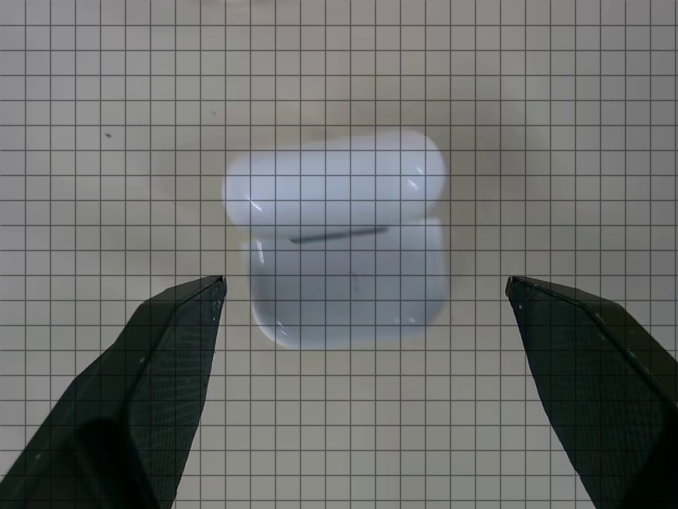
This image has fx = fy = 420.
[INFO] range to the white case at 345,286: 4.0 inches
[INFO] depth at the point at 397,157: 3.5 inches
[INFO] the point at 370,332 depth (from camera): 4.1 inches
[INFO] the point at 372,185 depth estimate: 3.5 inches
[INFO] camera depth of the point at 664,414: 2.3 inches
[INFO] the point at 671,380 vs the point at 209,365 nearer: the point at 671,380
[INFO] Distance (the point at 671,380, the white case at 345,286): 2.5 inches
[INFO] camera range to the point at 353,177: 3.5 inches
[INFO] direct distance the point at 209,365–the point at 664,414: 3.2 inches
